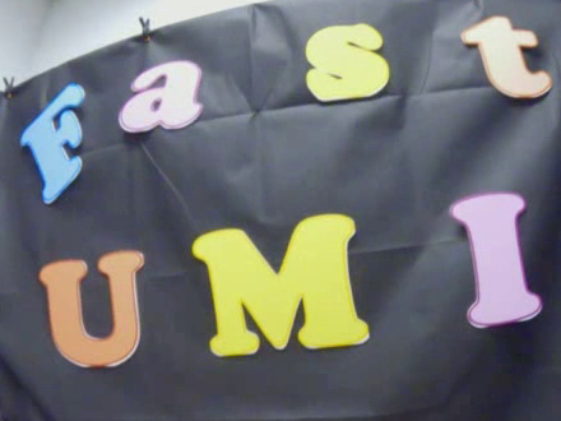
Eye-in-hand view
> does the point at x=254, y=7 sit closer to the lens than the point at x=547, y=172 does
No.
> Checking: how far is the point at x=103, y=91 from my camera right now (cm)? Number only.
100
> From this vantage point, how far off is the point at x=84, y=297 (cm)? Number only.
88
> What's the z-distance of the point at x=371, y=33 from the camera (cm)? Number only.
90
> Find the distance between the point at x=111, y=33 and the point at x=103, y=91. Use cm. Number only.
28
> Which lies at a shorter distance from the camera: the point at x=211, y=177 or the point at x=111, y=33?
point at x=211, y=177
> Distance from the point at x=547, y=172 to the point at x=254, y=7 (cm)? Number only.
87
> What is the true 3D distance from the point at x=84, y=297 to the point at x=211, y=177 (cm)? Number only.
44
